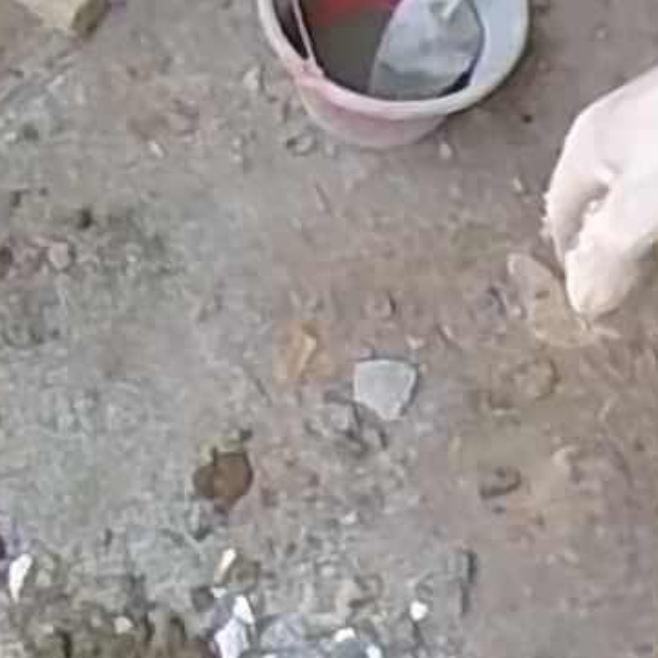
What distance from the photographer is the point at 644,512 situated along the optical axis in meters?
1.288

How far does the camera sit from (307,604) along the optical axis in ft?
4.139

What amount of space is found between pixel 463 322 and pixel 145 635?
0.400 metres

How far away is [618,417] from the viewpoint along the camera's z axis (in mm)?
1327

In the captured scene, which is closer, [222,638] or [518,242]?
[222,638]

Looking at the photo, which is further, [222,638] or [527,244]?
[527,244]

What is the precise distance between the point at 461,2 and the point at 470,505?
0.480m

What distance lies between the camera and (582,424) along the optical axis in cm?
132.1

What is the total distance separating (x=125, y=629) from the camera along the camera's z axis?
1.248 m

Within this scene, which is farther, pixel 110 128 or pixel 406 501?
pixel 110 128

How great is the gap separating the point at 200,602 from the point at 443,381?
0.953 feet

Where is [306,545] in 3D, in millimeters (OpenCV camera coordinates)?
(-20, 187, 1283)

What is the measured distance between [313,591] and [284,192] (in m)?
0.387

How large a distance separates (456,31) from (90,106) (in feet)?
1.221

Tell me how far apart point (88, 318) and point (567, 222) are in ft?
2.558

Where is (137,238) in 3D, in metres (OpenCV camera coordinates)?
(-0.185, -0.087, 1.393)

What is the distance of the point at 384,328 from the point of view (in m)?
1.348

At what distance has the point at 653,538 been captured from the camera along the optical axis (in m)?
1.282

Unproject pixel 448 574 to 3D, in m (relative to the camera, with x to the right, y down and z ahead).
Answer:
(0.101, 0.208, 1.268)

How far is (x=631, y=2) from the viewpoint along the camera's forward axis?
1492mm

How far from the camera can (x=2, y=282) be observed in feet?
4.498
